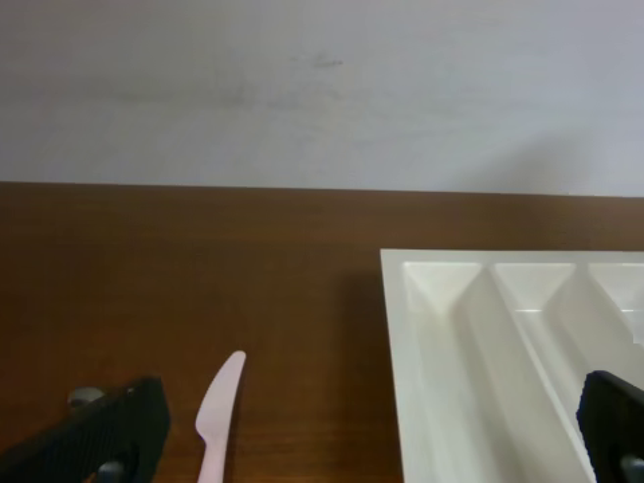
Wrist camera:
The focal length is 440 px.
Specify the displacement of the fingertips to the knife located at (216, 409), resolved along the gripper's left-right, up-down and forward-back axes. Answer: Left: 10.5 cm, down: 15.0 cm, forward: 13.5 cm.
